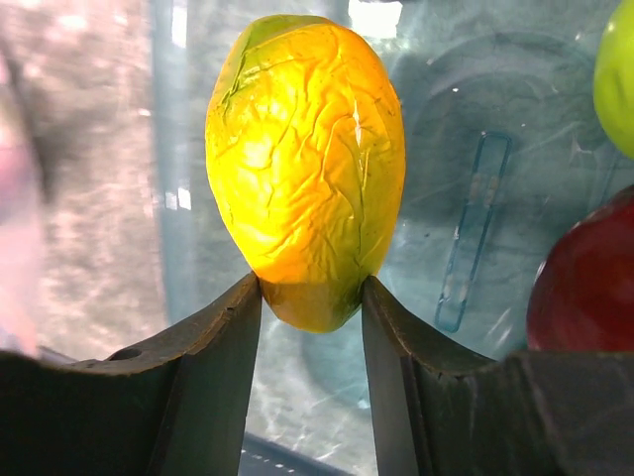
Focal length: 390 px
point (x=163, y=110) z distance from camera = 248mm
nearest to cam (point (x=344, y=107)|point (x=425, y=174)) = Point (x=344, y=107)
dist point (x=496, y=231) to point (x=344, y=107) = 126mm
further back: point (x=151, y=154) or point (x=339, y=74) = Point (x=151, y=154)
